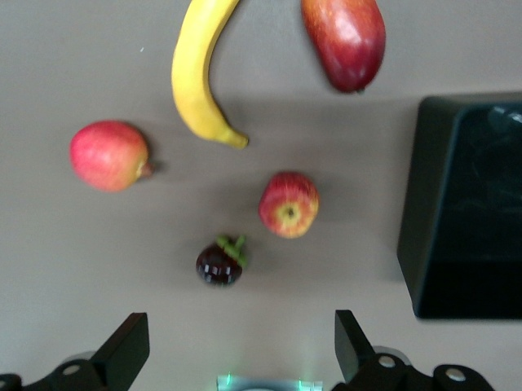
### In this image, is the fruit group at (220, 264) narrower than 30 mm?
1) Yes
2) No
2) No

